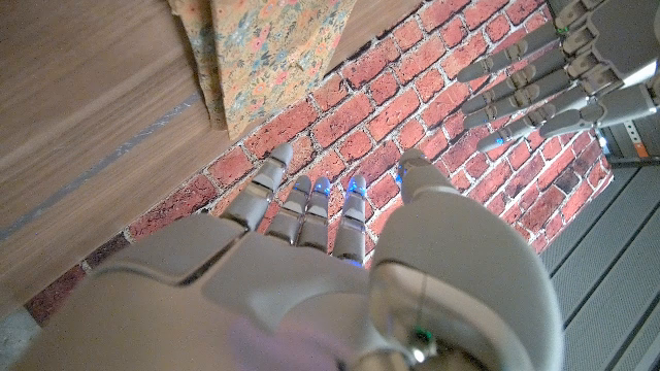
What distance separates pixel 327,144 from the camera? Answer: I'd say 57.7 centimetres.
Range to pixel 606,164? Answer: It's about 84.5 centimetres away.
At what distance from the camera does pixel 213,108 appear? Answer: It's 31.7 centimetres away.
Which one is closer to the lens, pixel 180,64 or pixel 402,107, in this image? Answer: The nearer one is pixel 180,64.
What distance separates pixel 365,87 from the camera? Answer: I'd estimate 60.2 centimetres.
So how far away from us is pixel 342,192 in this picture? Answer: About 58.8 centimetres from the camera.
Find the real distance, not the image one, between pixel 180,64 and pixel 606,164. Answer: My estimate is 130.9 centimetres.
